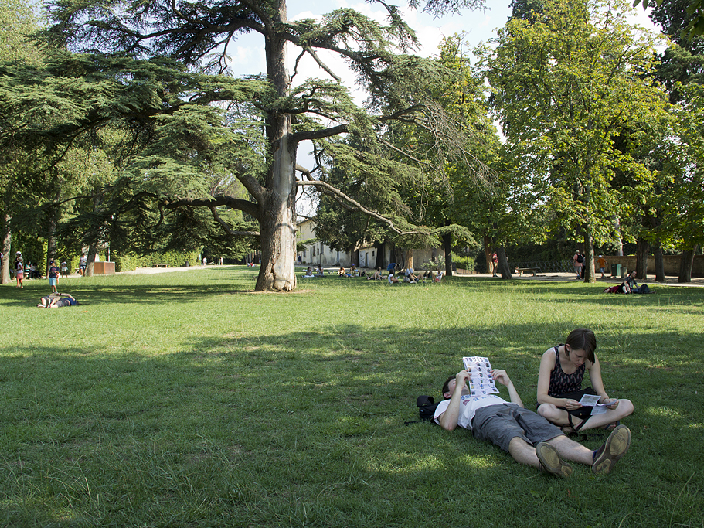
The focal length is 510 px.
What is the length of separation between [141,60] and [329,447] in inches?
590

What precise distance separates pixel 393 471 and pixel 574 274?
109 feet

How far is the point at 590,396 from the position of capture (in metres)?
4.22

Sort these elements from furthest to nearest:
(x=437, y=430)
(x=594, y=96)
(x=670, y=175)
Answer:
(x=594, y=96), (x=670, y=175), (x=437, y=430)

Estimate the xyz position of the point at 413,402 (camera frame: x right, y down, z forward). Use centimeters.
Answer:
(60, 136, 497)

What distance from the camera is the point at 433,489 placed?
312cm

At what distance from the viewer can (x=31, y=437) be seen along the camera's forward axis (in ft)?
13.3

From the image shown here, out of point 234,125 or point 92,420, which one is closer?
point 92,420

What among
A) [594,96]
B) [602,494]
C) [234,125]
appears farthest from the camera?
[594,96]

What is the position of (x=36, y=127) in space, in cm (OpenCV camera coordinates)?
(-887, -385, 1439)

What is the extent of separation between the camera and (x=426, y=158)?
59.4ft

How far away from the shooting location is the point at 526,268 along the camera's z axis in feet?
124

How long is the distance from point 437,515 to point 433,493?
0.24 metres

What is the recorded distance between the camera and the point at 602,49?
2227 cm

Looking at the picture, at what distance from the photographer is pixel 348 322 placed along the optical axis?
1063 cm

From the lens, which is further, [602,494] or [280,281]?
[280,281]

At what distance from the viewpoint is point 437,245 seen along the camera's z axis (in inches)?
841

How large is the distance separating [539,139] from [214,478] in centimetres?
2136

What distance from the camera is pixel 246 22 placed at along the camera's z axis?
59.9ft

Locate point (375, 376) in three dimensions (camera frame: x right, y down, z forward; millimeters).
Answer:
(282, 1325, 5966)

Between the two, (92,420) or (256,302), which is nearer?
(92,420)

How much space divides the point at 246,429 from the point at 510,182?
21.0 meters

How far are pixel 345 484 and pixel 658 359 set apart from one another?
532 cm
